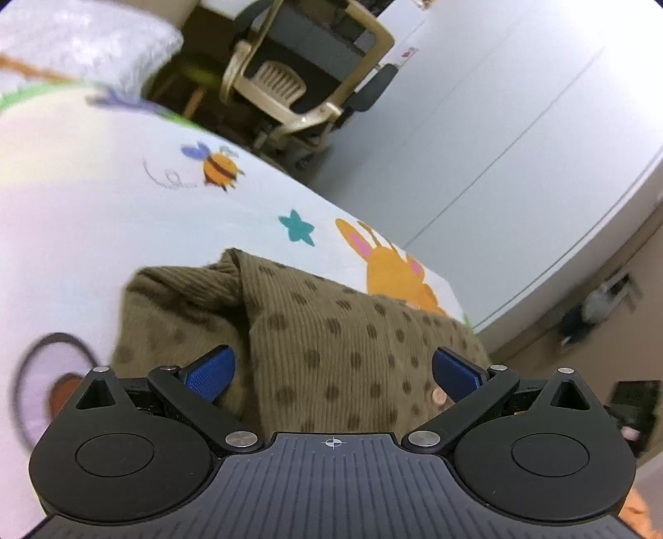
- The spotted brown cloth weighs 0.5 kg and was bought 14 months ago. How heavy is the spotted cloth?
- The spotted cloth weighs 0.5 kg.
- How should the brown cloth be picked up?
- Gently pinch a raised fold
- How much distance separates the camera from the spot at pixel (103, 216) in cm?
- Depth: 16.6 cm.
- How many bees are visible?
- One
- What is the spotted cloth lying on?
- A white surface with cartoon prints
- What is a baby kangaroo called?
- A joey
